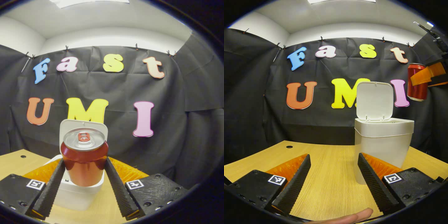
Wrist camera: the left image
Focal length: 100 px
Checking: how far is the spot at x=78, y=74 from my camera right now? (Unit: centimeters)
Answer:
83.3 cm
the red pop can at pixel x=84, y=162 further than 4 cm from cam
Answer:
yep
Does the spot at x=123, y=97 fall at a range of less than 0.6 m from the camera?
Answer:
nope
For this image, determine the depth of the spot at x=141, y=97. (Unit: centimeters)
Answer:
78.2 cm
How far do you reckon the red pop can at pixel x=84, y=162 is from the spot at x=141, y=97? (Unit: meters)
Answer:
0.766 m
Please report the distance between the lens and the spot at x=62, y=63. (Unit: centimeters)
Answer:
85.4 cm
